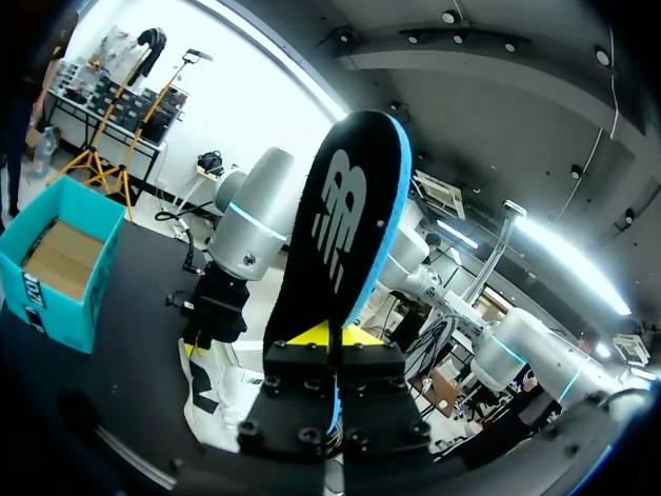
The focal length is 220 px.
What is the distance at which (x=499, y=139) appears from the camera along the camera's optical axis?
7.525 feet

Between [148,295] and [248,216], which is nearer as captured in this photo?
[248,216]

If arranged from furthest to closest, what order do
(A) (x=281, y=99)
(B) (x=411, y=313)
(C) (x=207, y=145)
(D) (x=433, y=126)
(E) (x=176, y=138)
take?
(D) (x=433, y=126) > (A) (x=281, y=99) > (C) (x=207, y=145) > (E) (x=176, y=138) > (B) (x=411, y=313)

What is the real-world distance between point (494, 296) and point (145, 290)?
6773mm

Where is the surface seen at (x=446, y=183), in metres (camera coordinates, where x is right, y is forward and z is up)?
(2.129, 3.549, 1.167)

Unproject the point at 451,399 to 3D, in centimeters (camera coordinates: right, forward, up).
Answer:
(77.1, 102.5, -98.6)

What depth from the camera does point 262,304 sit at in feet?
7.478

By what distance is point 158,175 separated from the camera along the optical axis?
2307 millimetres

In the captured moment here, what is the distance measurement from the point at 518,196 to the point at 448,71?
290.4 cm

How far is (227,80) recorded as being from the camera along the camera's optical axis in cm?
213.8

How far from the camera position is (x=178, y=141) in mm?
2240

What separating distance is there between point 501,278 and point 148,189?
7.979 meters

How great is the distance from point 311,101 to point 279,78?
67.9 centimetres

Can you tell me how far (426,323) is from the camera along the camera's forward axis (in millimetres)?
929

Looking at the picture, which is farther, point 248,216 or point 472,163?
point 472,163

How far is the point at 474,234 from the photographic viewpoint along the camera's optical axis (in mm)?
4867

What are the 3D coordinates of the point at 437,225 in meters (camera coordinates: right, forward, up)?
(2.897, 5.519, 0.589)

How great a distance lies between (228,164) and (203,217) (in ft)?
3.051

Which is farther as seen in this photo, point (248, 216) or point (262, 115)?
point (262, 115)

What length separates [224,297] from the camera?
0.283 meters

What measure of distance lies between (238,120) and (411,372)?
11.089ft

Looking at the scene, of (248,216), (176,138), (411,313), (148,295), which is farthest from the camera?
(176,138)

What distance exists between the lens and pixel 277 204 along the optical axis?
0.876 ft
